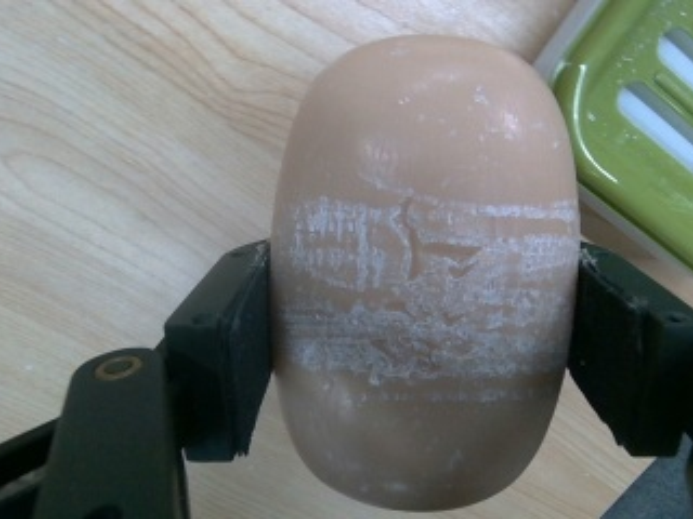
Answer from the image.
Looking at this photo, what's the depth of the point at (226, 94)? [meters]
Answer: Estimated at 0.143 meters.
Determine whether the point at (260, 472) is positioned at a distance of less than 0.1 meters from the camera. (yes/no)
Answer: No.
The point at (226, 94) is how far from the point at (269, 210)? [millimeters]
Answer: Looks like 37 millimeters.
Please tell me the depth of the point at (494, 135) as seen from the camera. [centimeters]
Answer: That's 6.4 centimeters.
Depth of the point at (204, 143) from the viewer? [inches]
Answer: The camera is 5.8 inches from the point at (204, 143).
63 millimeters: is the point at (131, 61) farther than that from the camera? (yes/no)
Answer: Yes.
